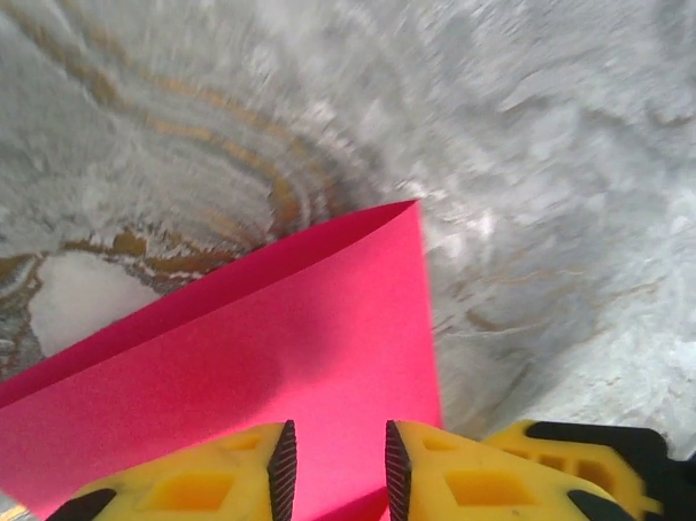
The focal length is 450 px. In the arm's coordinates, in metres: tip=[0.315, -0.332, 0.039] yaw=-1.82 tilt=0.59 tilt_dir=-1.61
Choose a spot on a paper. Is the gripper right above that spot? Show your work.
Paper: pixel (307, 332)
Going straight down, the gripper lands at: (291, 395)
Error right in the image ≈ 0.004 m
Error up in the image ≈ 0.016 m
Image right, in the arm's axes = (cos(yaw), sin(yaw)) = (cos(-1.82), sin(-1.82)) = (-0.247, -0.969)
Image up, in the arm's axes = (-sin(yaw), cos(yaw)) = (0.969, -0.247)
Move = error right × image right + error up × image up = 0.004 × (-0.247, -0.969) + 0.016 × (0.969, -0.247) = (0.015, -0.008) m
New position = tip + move = (0.315, -0.332) + (0.015, -0.008) = (0.330, -0.340) m
Distance to move = √(0.015² + (-0.008)²) = 0.017 m
Lined up (within 0.02 m)? 0.017 < 0.02, so yes
